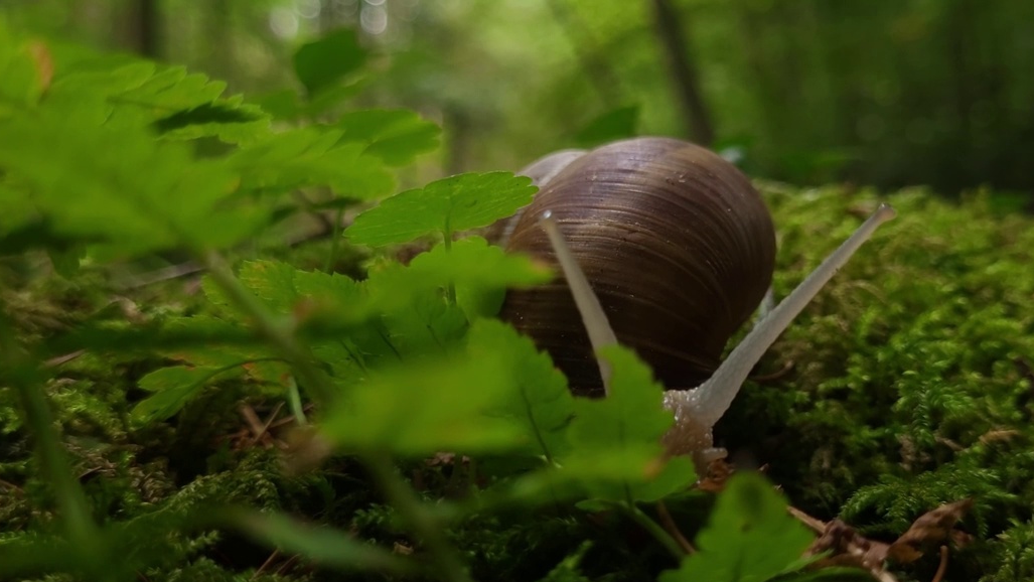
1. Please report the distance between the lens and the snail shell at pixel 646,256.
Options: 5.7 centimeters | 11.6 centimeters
11.6 centimeters
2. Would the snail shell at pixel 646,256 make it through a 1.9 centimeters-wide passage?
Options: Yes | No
No
